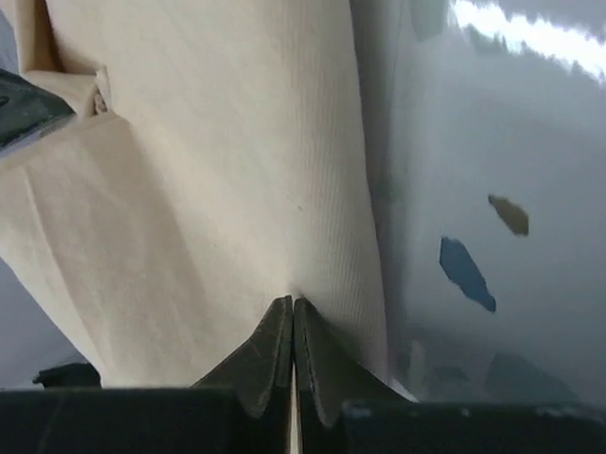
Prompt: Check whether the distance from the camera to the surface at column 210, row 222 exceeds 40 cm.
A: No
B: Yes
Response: A

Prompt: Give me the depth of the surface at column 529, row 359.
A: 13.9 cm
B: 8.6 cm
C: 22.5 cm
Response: B

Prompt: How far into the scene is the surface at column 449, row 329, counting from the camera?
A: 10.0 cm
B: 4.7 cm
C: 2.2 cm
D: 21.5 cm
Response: A

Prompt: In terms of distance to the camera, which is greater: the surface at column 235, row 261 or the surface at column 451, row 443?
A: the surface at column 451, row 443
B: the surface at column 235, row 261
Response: B

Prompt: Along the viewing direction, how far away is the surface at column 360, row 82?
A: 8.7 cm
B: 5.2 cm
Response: A

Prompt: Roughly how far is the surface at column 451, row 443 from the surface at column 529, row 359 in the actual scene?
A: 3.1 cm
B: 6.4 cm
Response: B

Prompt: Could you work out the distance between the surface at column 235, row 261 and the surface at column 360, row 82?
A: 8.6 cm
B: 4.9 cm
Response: A

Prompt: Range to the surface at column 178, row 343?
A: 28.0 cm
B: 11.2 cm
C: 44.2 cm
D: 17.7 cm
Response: D

